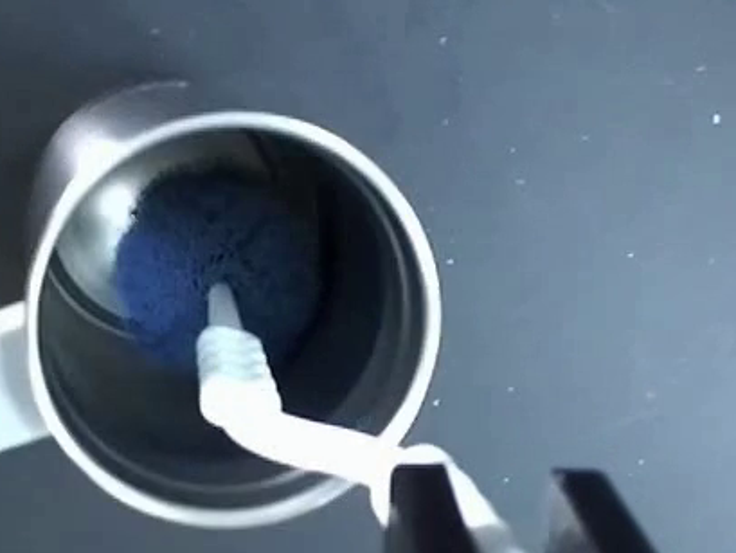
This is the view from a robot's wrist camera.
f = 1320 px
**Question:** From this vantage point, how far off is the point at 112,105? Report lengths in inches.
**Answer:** Around 17.9 in.

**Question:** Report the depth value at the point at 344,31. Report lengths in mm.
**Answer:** Roughly 487 mm from the viewpoint.

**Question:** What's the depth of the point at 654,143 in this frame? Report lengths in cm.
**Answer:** It's about 51.8 cm away.

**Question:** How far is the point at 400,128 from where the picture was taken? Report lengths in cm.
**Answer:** Roughly 49.8 cm.

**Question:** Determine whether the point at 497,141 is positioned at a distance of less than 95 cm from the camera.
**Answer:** Yes.

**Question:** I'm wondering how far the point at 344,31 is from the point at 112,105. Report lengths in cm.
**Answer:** Close to 9.0 cm.

